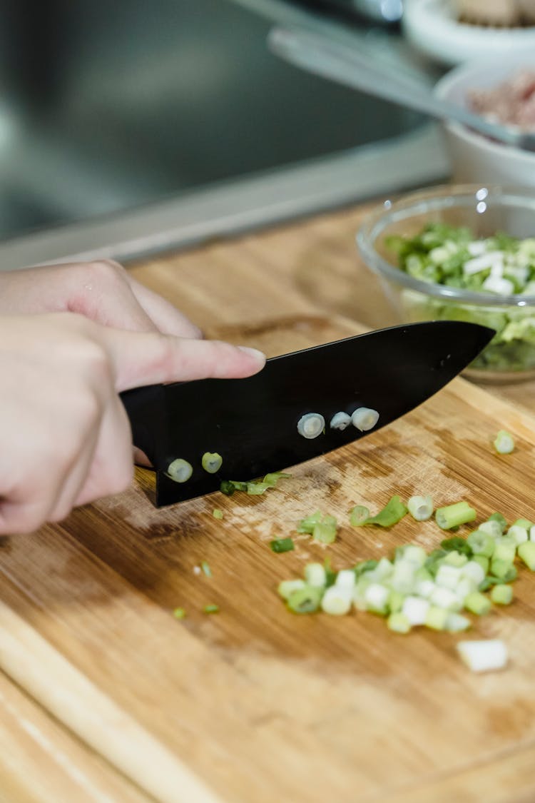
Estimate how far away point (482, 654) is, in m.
0.740
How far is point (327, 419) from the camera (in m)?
0.827
